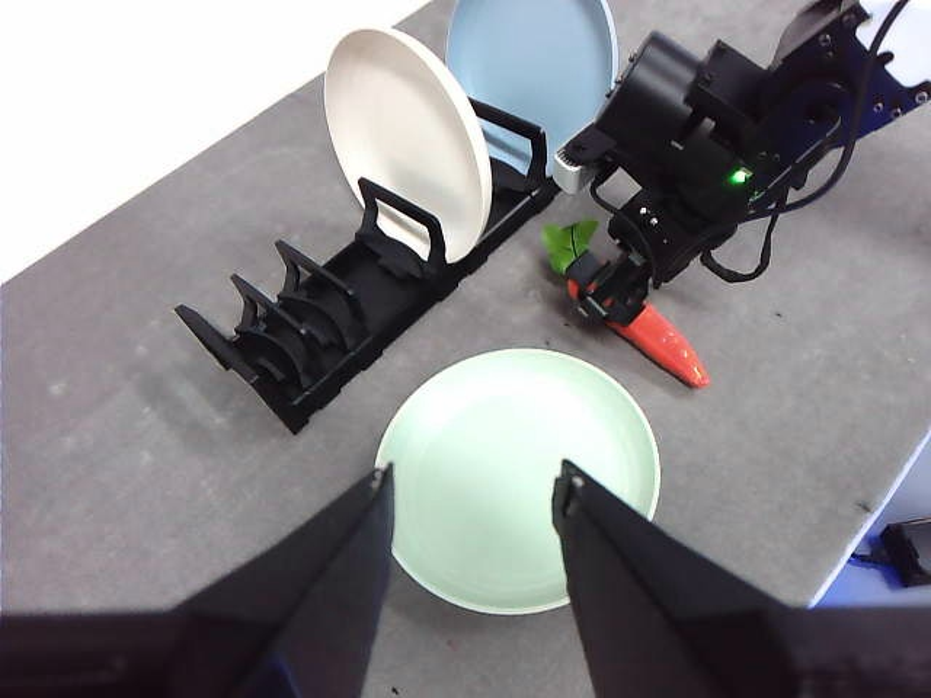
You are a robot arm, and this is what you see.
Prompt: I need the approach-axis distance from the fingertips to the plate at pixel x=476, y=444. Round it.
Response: Something like 33 centimeters.

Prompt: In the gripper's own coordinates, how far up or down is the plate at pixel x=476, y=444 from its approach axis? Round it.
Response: The gripper should go 17 centimeters down.

